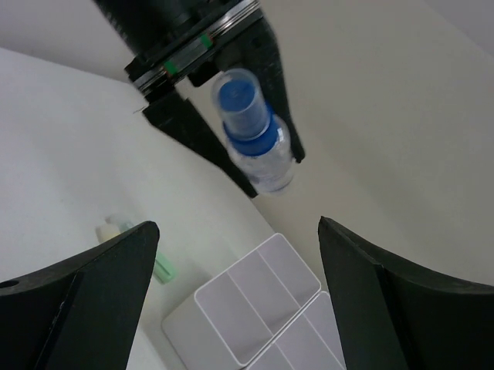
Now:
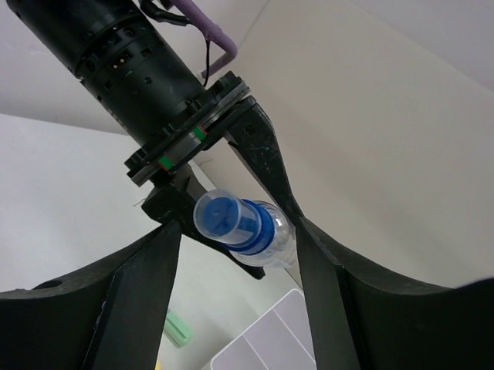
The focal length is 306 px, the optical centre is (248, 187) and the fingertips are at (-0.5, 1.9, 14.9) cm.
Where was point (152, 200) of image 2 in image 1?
[153, 106]
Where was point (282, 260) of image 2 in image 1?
[276, 177]
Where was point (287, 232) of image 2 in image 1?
[286, 151]
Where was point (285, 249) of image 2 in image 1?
[281, 166]
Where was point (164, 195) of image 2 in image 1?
[166, 103]
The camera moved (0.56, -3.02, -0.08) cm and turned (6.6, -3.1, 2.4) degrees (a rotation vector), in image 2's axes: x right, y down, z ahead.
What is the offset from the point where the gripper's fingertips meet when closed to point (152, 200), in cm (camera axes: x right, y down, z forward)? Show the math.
Same point in image 1: (153, 106)
Lens distortion: small
With the camera's turn undone = (153, 106) rotated by (-6.6, 3.1, -2.4) degrees = (170, 147)
Disparity in y = 147 − 200 = -53 px
Pixels from centre = 147 − 187 = -40 px
Depth = (focal length × move down − pixels from centre × move ahead) / disparity = (306 × (-3.02) − (-40) × (-0.08)) / (-53) = (-924.12 − 3.2) / (-53) = -927.32 / (-53) = 17.5 cm
Right of the camera = (x − centre x) × depth / focal length = (152 − 248) × 17.5 / 306 = -5.5 cm
Down from the camera = (y − centre y) × depth / focal length = (200 − 187) × 17.5 / 306 = 0.7 cm
Offset = (right, down, depth) − fingertips = (-5.5, 0.7, 17.5) − (-0.5, 1.9, 14.9) = (-5.0, -1.2, 2.6) cm
Is that point where the fingertips would close? no
